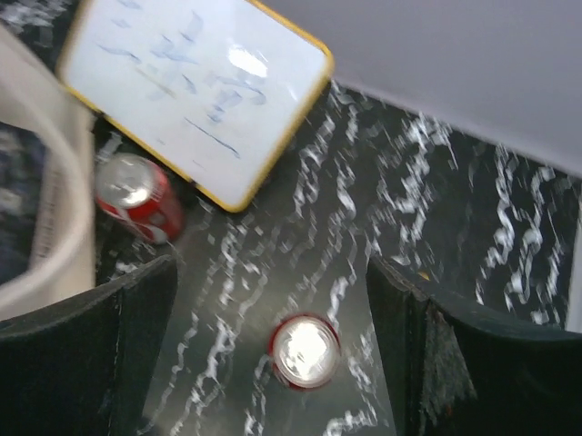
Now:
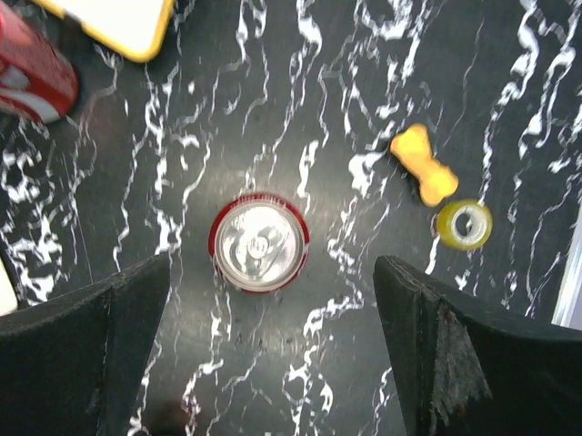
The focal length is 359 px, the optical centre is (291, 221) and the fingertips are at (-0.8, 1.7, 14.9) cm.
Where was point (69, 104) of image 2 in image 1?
[175, 234]
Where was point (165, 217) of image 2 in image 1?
[224, 324]
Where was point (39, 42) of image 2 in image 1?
[171, 194]
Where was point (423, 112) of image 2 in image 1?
[428, 265]
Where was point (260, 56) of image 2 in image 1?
[309, 215]
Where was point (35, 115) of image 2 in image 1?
[152, 239]
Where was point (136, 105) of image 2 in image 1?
[219, 240]
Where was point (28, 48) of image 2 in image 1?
[166, 198]
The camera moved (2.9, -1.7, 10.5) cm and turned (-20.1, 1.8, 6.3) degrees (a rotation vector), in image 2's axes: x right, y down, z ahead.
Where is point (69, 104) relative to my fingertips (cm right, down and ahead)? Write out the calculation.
Match in image 1: (175, 234)
Lens distortion: small
Corrected for the turn = (175, 234) rotated by (20.1, -1.8, -6.3) degrees = (152, 118)
Disparity in x = 152 − 69 = 83 px
Pixels from centre = 152 − 291 = -139 px
Depth = (focal length × move right − pixels from centre × move ahead) ÷ disparity = (359 × 2.9 − (-139) × 10.5) ÷ 83 = (1041.1 − (-1459.5)) ÷ 83 = 2500.6 ÷ 83 = 30.1 cm
Right of the camera ≈ -18.9 cm
Down from the camera ≈ -9.9 cm
From the fingertips = (right, down, depth) − fingertips = (-18.9, -9.9, 30.1) − (-0.8, 1.7, 14.9) = (-18.1, -11.6, 15.2) cm
Would the fingertips close on that exact spot? no
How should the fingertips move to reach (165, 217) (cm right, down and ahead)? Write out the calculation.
Match in image 1: (224, 324)
Lens distortion: small
Corrected for the turn = (224, 324) rotated by (20.1, -1.8, -6.3) degrees = (220, 203)
Disparity in x = 220 − 165 = 55 px
Pixels from centre = 220 − 291 = -71 px
Depth = (focal length × move right − pixels from centre × move ahead) ÷ disparity = (359 × 2.9 − (-71) × 10.5) ÷ 55 = (1041.1 − (-745.5)) ÷ 55 = 1786.6 ÷ 55 = 32.5 cm
Right of the camera = (x − centre x) × depth ÷ focal length = (165 − 291) × 32.5 ÷ 359 = -11.4 cm
Down from the camera = (y − centre y) × depth ÷ focal length = (217 − 221) × 32.5 ÷ 359 = -0.4 cm
From the fingertips = (right, down, depth) − fingertips = (-11.4, -0.4, 32.5) − (-0.8, 1.7, 14.9) = (-10.6, -2.1, 17.6) cm
Would the fingertips close on that exact spot? no
